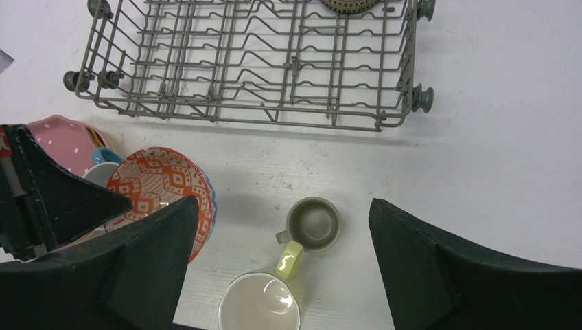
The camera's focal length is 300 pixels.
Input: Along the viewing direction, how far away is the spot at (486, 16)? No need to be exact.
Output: 0.43 meters
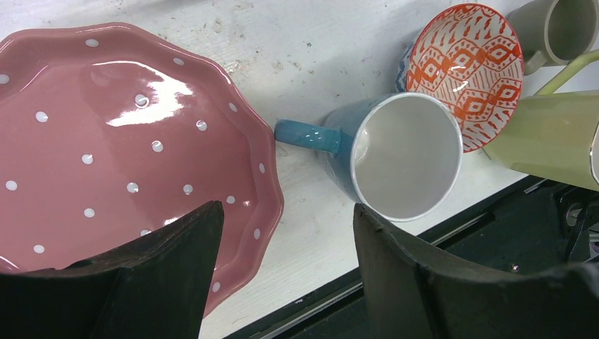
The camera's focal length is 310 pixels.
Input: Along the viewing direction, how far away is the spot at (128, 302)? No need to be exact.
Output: 0.07 meters
